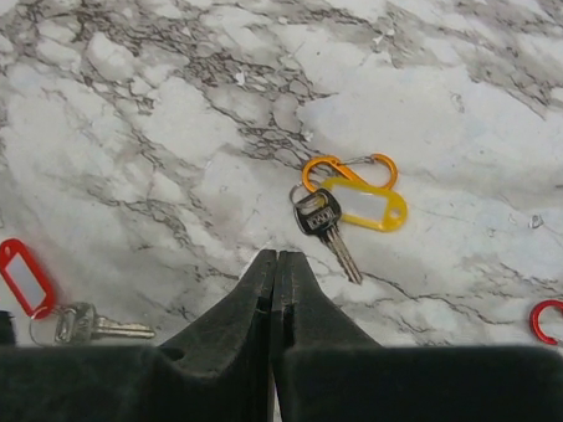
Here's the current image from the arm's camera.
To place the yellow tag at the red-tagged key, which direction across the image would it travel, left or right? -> left
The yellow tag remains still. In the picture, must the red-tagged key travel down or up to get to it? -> up
